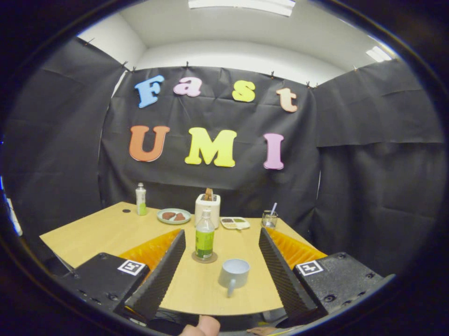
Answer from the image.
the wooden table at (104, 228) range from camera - 46.5 cm
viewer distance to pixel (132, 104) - 99.0 cm
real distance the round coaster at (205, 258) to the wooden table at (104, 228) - 48.8 cm
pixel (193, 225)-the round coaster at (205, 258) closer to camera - the round coaster at (205, 258)
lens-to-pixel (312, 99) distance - 109.0 cm
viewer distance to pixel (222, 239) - 63.1 cm
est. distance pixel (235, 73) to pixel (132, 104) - 95.2 cm
